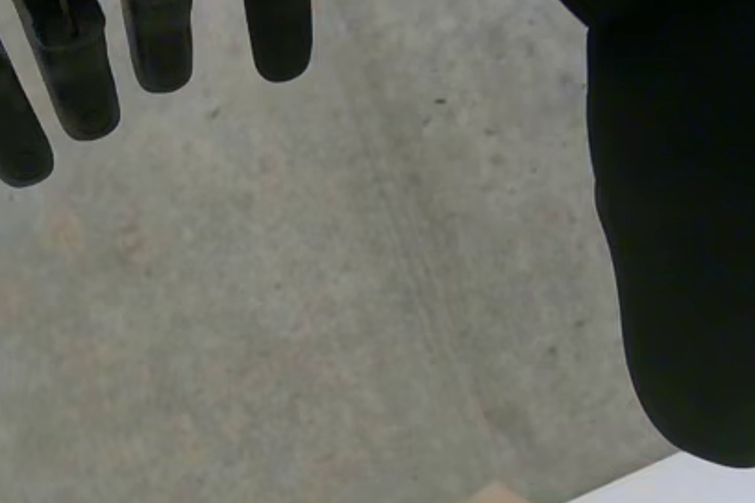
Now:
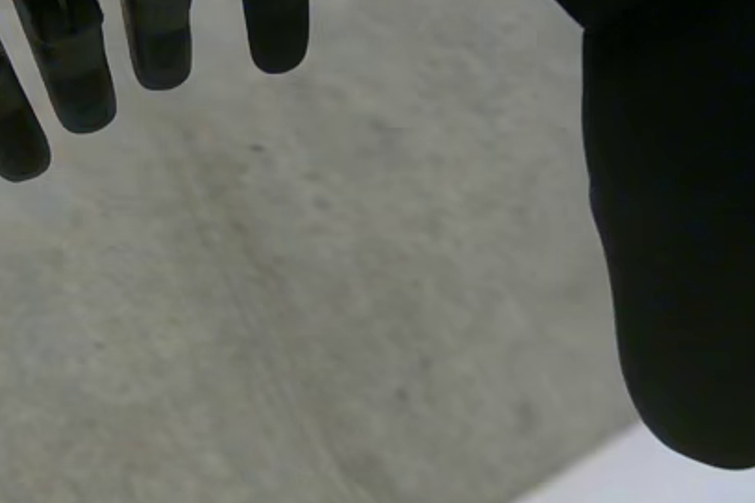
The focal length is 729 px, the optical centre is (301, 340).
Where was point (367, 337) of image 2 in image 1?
[526, 295]
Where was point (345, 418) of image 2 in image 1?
[495, 370]
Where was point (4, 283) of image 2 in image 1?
[199, 222]
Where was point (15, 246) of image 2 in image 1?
[210, 188]
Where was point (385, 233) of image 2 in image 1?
[557, 193]
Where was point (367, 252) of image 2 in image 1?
[536, 211]
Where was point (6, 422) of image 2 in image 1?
[194, 347]
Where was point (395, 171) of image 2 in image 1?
[575, 129]
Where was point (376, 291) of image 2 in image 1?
[541, 250]
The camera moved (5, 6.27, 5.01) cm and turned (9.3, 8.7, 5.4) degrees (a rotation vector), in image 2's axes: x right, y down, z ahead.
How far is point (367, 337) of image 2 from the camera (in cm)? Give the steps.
In image 1: (526, 295)
Lens distortion: small
With the camera's turn undone = (526, 295) rotated by (-9.3, -8.7, -5.4) degrees = (410, 398)
Shift in y = 398 - 337 = 61 px
Pixels from centre = 398 - 340 = 58 px
Depth = (focal length * move down - pixels from centre * move ahead) / shift = (729 * 6.27 - 58 * 5.01) / 61 = (4570.83 - 290.58) / 61 = 4280.25 / 61 = 70.2 cm
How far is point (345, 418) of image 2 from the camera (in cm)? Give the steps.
In image 1: (495, 370)
Lens distortion: small
With the camera's turn undone = (495, 370) rotated by (-9.3, -8.7, -5.4) degrees = (390, 475)
Shift in y = 475 - 418 = 57 px
Pixels from centre = 475 - 340 = 135 px
Depth = (focal length * move down - pixels from centre * move ahead) / shift = (729 * 6.27 - 135 * 5.01) / 57 = (4570.83 - 676.35) / 57 = 3894.48 / 57 = 68.3 cm
